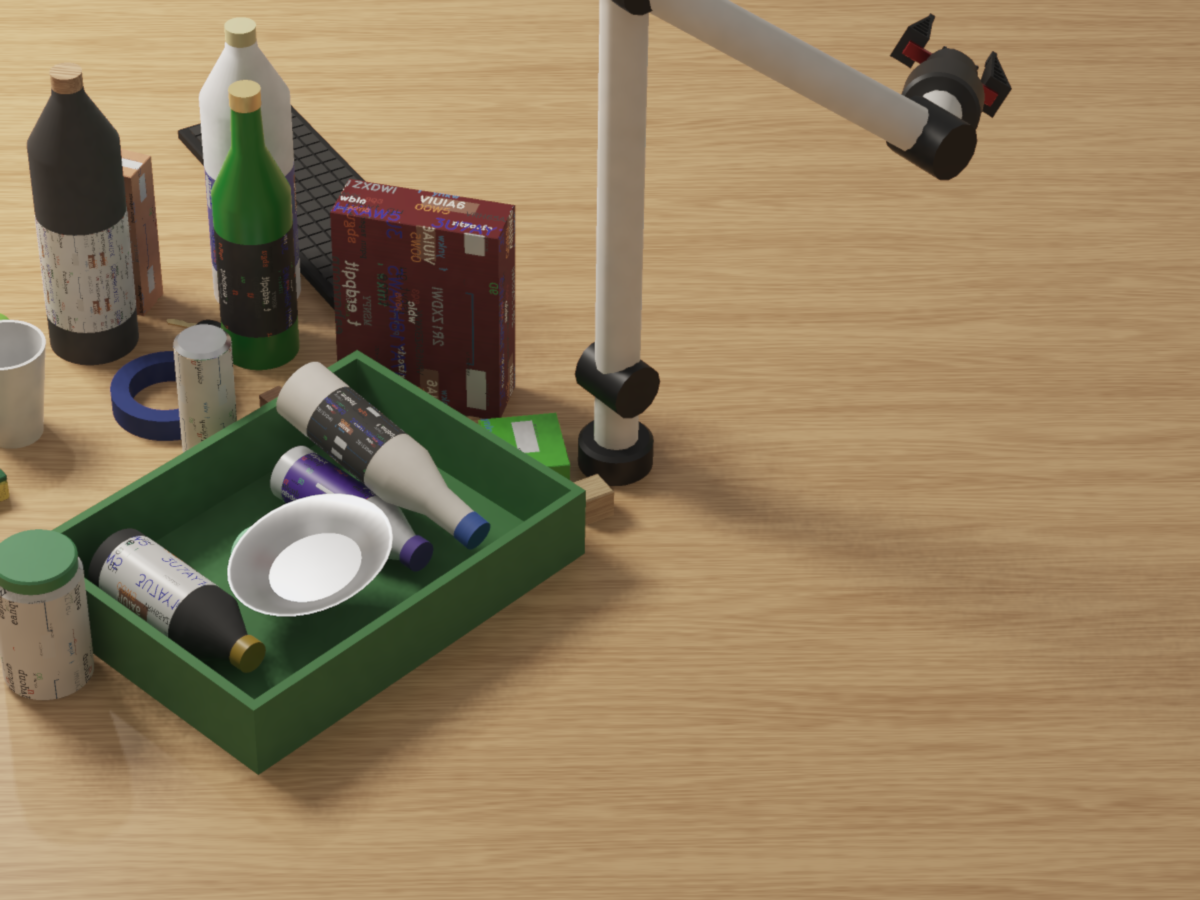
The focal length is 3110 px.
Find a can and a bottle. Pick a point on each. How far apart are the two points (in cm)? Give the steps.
Can: pixel (204, 382), depth ≈ 286.6 cm
Bottle: pixel (174, 599), depth ≈ 269.0 cm
Difference in the image plane ≈ 19.2 cm
Depth difference = 286.6 − 269.0 = 17.6 cm
Distance = √(difference in the image plane² + depth difference²) = √(19.2² + 17.6²) = 26.0 cm
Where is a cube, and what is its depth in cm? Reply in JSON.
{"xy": [597, 498], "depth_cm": 286.2}
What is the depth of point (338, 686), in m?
2.645
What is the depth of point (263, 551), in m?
2.756
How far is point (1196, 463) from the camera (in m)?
2.962
